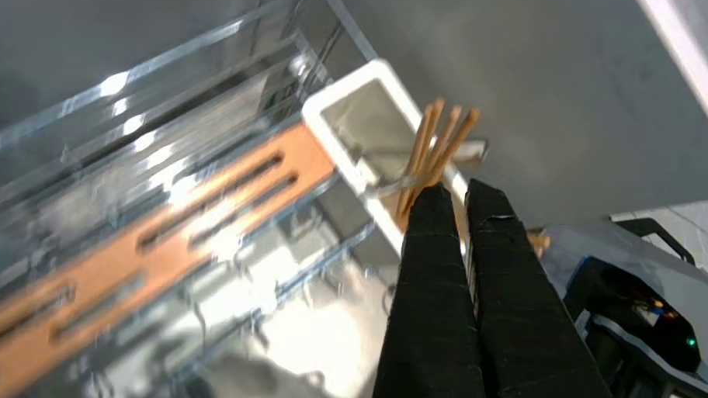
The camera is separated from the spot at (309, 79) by 53.1 cm.
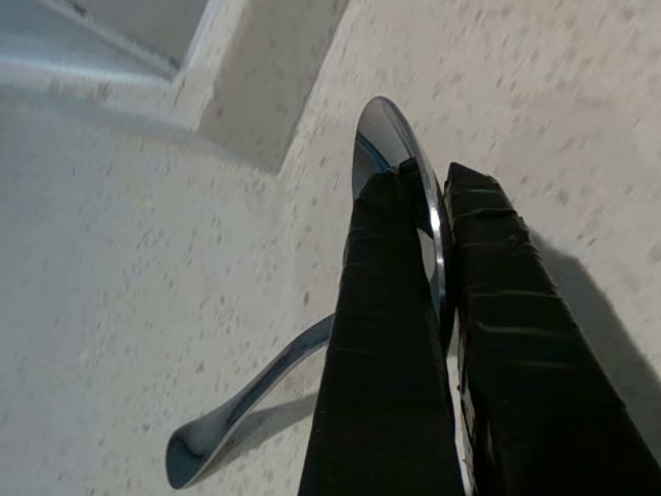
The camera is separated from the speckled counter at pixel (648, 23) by 17.8 cm.
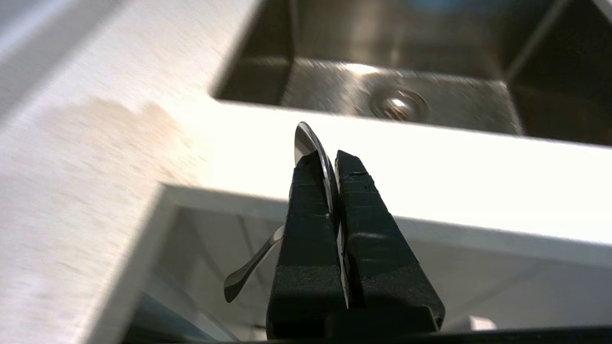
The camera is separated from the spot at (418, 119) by 60.8 cm.
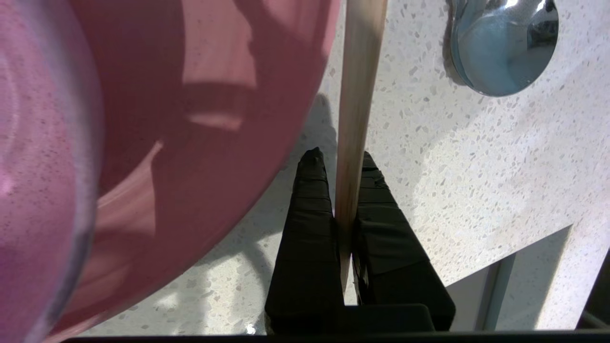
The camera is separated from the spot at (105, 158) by 9.7 cm.
